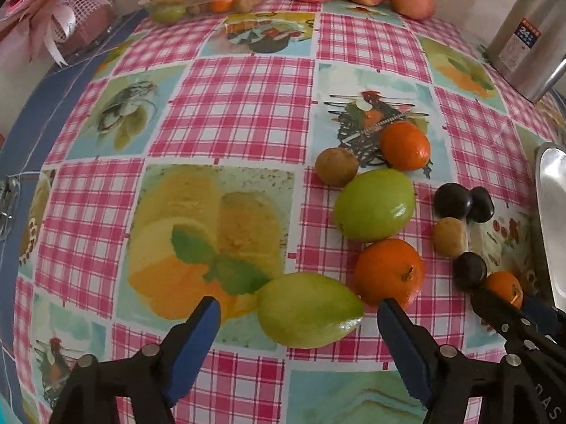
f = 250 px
Reading the image from its top edge downward, does the green fruit located at column 304, row 310 come before the brown fruit located at column 336, row 166? Answer in JSON. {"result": "no"}
Which of the brown fruit located at column 336, row 166 or the green fruit located at column 304, row 310 would a wiper moving upward from the image's bottom border reach sooner? Answer in JSON. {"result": "the green fruit"}
